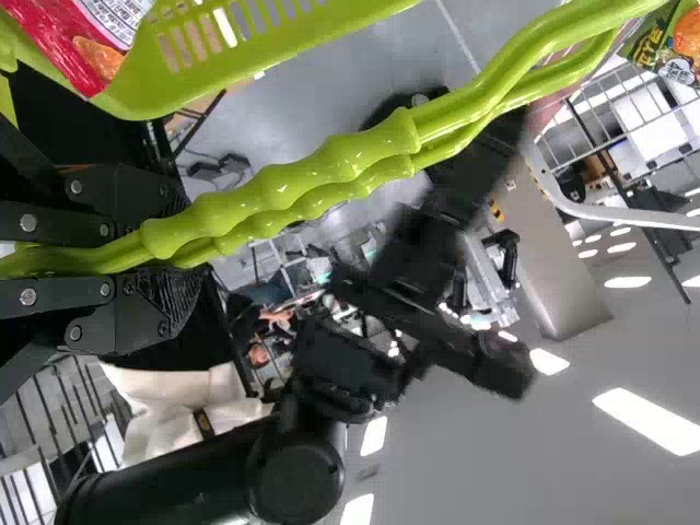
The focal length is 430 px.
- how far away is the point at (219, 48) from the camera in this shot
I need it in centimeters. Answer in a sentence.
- In camera coordinates, the point at (219, 48) has a depth of 31.0 cm.
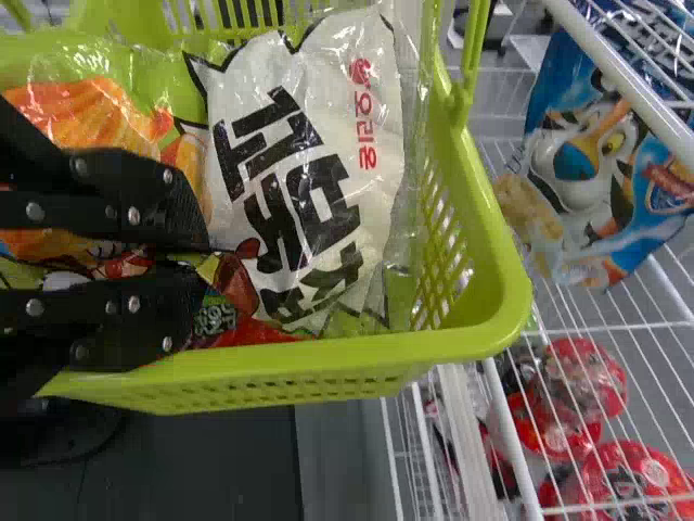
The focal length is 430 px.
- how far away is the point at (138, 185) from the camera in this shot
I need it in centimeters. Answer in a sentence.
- In camera coordinates, the point at (138, 185) has a depth of 13.1 cm.
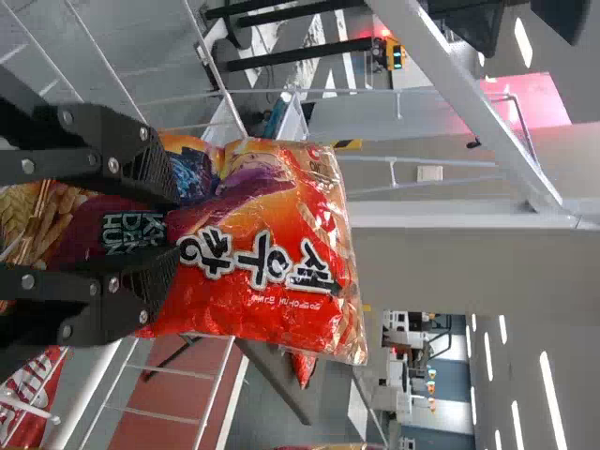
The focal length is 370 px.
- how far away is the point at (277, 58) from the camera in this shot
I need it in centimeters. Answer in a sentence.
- In camera coordinates, the point at (277, 58) has a depth of 217.7 cm.
